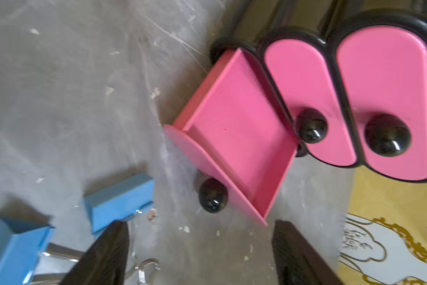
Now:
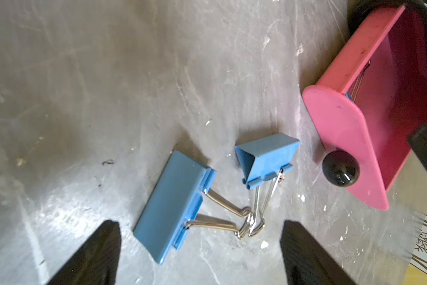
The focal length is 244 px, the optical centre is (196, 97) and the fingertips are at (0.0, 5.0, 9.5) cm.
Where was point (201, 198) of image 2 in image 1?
[38, 258]
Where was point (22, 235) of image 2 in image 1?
out of view
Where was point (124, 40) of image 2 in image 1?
out of view
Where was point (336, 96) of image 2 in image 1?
[179, 133]
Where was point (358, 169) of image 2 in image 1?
[225, 193]
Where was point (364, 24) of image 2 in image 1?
[217, 63]
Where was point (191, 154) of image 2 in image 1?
[19, 216]
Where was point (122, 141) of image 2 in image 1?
out of view
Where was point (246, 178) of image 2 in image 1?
[92, 228]
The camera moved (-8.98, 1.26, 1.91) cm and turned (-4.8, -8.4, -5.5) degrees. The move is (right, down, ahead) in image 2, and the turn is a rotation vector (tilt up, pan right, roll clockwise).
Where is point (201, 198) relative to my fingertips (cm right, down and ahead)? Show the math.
Same point in image 1: (38, 258)
Lens distortion: small
With the camera's turn undone = (38, 258) rotated by (4.8, 8.4, 5.5) degrees = (79, 207)
Disparity in x = 79 - 201 = -122 px
Pixels from centre = 79 - 196 = -117 px
Depth = (focal length * move right - pixels from centre * move ahead) / disparity = (244 * (-8.98) - (-117) * 1.91) / (-122) = (-2191.12 - (-223.47)) / (-122) = -1967.65 / (-122) = 16.1 cm
Right of the camera ~ 0.3 cm
Down from the camera ~ 6.3 cm
From the fingertips = (right, down, depth) - fingertips = (0.3, 6.3, 16.1) - (0.0, 5.0, 9.5) = (0.3, 1.3, 6.6) cm
Is that point where the fingertips would close? no
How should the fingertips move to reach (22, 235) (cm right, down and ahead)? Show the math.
Same point in image 1: out of view, so can't triangulate
Estimated depth ~ 10.8 cm
Right of the camera ~ -7.7 cm
Down from the camera ~ 5.8 cm
From the fingertips = (right, down, depth) - fingertips = (-7.7, 5.8, 10.8) - (0.0, 5.0, 9.5) = (-7.7, 0.8, 1.3) cm
Is that point where the fingertips would close? no
